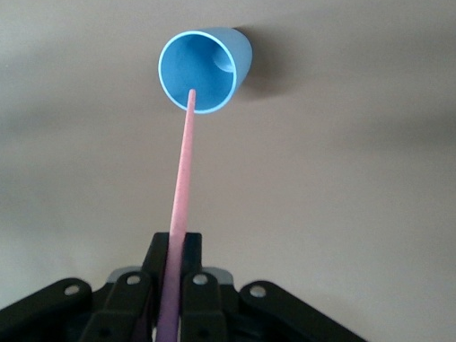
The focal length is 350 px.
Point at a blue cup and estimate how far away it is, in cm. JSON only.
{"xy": [208, 61], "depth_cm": 40.1}
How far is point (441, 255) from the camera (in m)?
0.409
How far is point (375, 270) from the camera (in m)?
0.449
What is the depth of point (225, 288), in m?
0.121
